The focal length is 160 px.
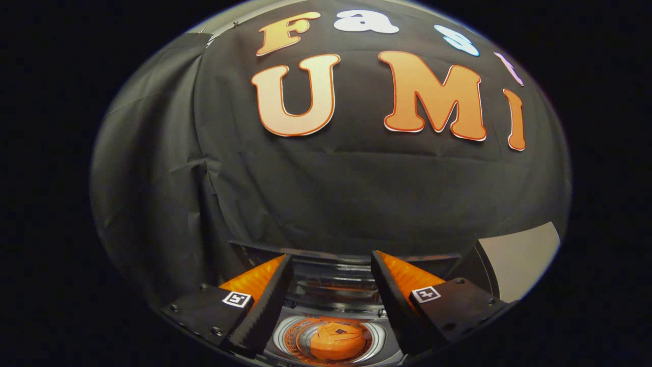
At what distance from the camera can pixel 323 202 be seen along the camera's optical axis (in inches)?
23.01

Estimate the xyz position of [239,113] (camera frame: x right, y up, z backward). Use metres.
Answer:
(-0.365, 0.331, -0.517)

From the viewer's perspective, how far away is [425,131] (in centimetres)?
40.7

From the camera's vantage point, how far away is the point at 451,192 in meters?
0.462

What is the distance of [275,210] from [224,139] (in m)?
0.422

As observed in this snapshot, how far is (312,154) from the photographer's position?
1.708 feet

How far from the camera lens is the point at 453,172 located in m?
0.434

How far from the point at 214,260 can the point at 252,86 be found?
3.252 feet

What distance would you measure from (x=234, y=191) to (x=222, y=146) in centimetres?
24.0

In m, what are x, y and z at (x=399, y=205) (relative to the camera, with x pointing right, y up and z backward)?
(0.236, -0.078, -0.525)

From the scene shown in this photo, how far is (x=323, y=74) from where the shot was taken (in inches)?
15.56

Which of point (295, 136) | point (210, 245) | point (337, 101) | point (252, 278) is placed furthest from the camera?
point (210, 245)

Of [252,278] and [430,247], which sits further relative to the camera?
[430,247]

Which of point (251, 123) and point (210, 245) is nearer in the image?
point (251, 123)

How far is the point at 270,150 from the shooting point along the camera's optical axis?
0.551m

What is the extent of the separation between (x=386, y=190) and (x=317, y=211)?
26.7cm

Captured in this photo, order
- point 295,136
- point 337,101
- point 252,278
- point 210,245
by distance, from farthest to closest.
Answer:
point 210,245, point 295,136, point 337,101, point 252,278

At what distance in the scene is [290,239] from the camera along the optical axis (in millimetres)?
710

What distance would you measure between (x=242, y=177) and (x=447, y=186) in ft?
2.625

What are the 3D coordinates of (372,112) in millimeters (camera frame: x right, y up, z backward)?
(122, 245, -422)

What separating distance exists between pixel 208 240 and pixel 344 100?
3.015 ft

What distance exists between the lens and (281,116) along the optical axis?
1.598 feet

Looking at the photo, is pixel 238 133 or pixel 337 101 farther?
pixel 238 133
